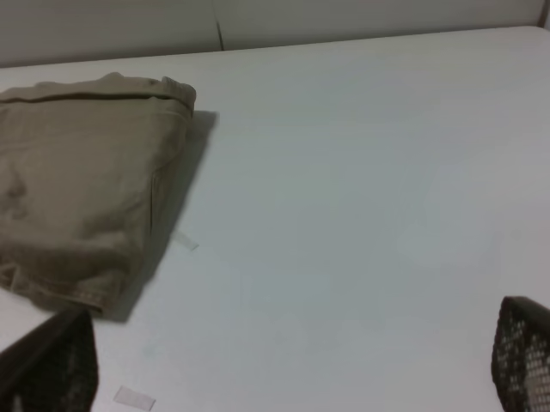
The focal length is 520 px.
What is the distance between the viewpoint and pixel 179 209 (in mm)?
503

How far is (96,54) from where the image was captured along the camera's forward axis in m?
0.701

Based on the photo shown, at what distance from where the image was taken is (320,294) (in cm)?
42.2

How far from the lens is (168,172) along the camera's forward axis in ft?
1.675

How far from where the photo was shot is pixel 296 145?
0.549 meters

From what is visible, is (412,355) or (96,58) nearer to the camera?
(412,355)

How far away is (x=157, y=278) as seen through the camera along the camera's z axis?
450 millimetres

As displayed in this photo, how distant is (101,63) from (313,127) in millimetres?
321

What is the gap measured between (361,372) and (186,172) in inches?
10.78

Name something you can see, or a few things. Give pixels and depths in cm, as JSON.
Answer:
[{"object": "jeans", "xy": [76, 189], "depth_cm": 46.5}]

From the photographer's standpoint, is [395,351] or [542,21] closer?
[395,351]

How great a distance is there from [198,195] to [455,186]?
24.6 centimetres

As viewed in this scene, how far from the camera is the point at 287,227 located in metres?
0.474

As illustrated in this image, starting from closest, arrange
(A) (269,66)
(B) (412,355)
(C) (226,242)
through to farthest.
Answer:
(B) (412,355), (C) (226,242), (A) (269,66)

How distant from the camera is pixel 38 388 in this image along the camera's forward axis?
0.306 ft

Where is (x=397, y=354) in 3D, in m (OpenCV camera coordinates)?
(0.091, 0.107, 0.381)

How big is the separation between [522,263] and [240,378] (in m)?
0.243

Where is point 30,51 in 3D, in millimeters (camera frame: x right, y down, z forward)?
(-324, -211, 698)
